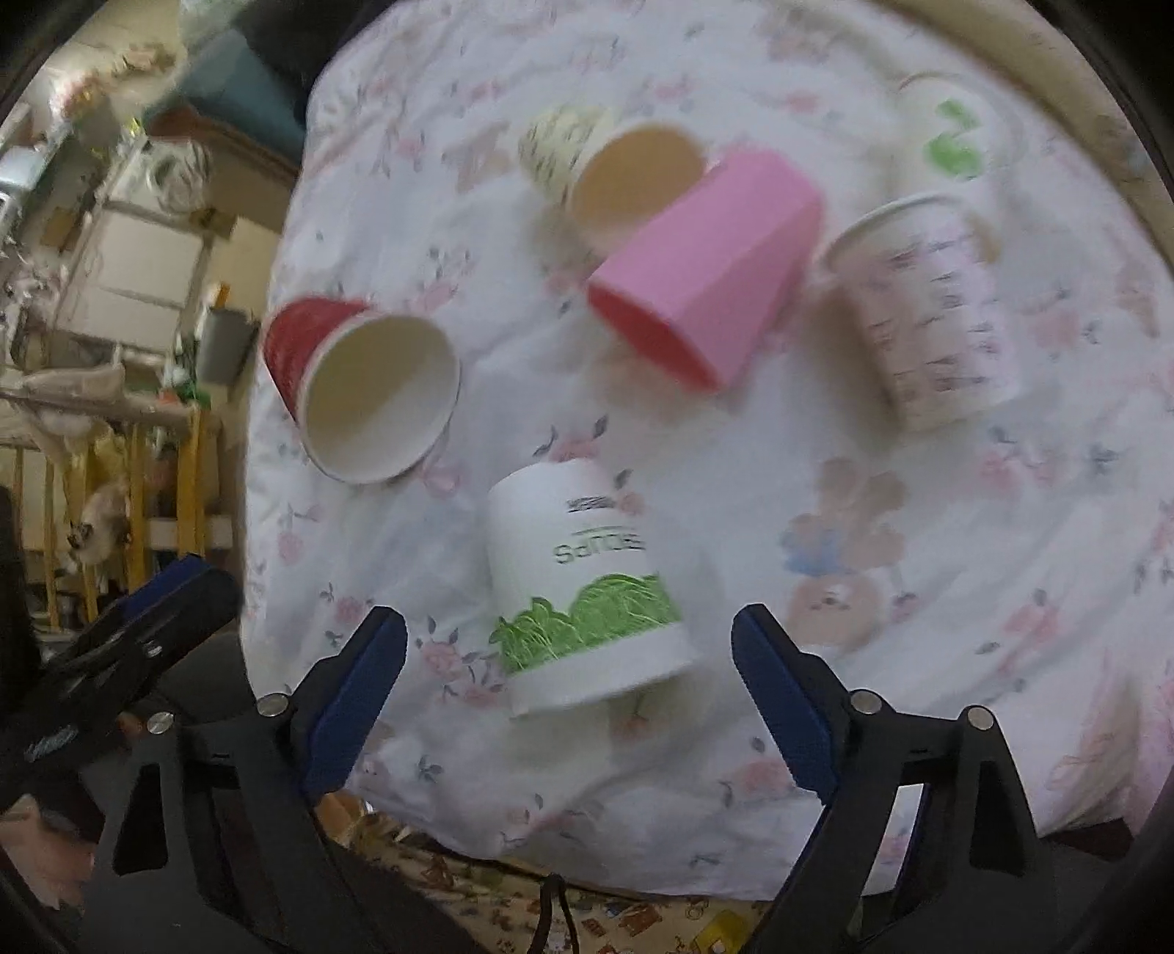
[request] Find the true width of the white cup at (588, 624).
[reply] Just about 5.2 cm.
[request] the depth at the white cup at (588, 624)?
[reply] 12.9 cm from the camera.
